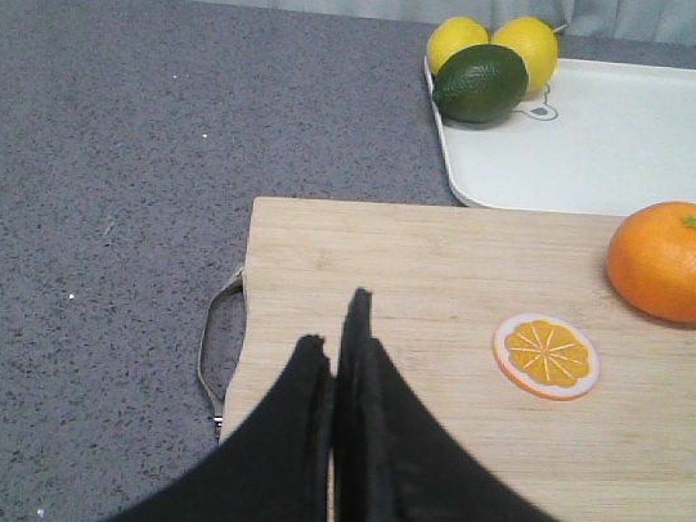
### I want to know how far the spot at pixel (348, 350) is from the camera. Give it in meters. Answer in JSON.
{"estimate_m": 0.124}

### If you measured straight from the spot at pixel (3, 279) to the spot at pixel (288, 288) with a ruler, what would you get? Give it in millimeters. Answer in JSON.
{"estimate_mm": 170}

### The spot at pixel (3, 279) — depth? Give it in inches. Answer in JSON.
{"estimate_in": 14.9}

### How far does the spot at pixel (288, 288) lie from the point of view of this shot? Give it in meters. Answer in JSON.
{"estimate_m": 0.375}

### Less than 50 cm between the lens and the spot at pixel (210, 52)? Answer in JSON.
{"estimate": false}

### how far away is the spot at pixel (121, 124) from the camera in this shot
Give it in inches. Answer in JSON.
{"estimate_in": 20.2}

